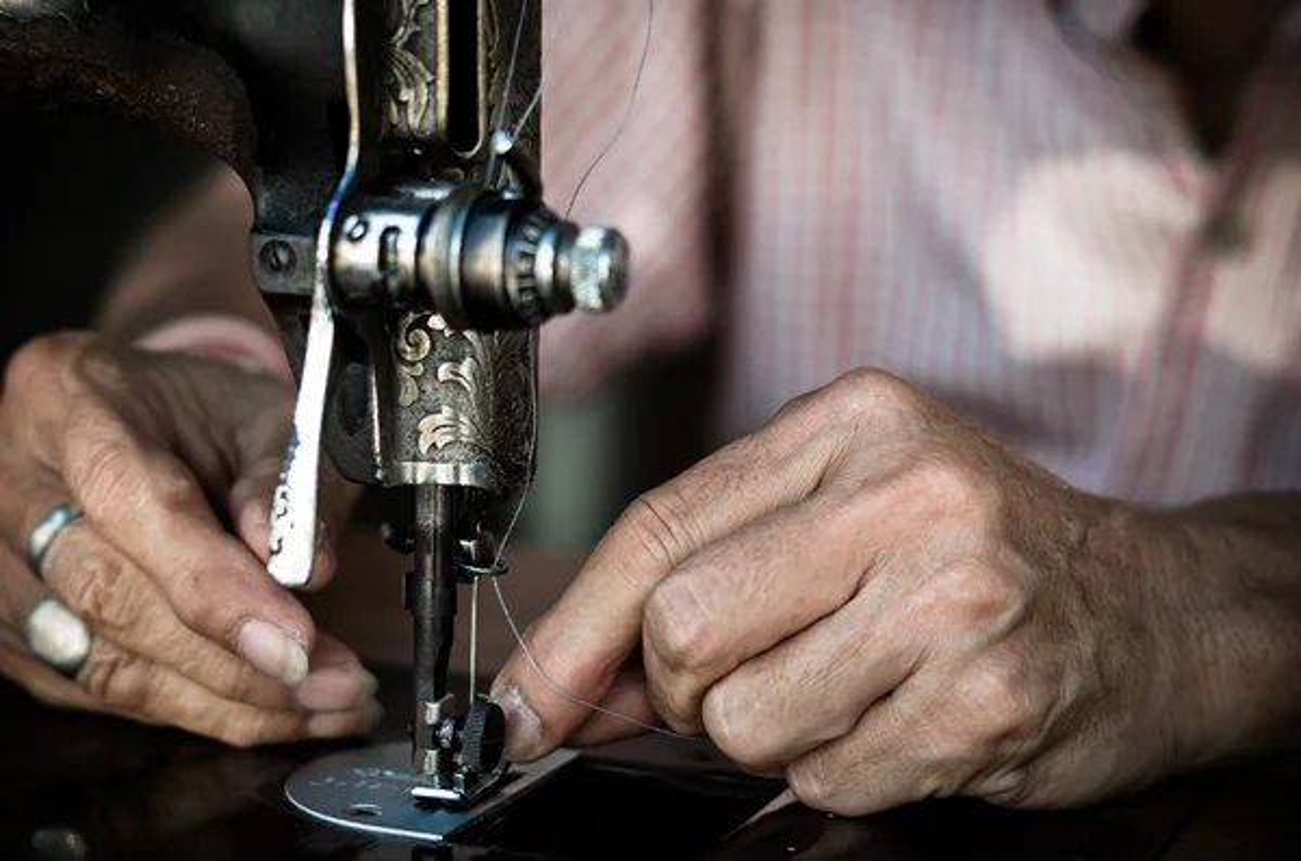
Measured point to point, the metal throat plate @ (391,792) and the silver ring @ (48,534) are 0.096m apart.
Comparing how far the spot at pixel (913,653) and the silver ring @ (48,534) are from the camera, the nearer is the spot at pixel (913,653).
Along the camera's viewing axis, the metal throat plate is 0.396m out.
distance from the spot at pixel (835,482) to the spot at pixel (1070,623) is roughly 0.046m
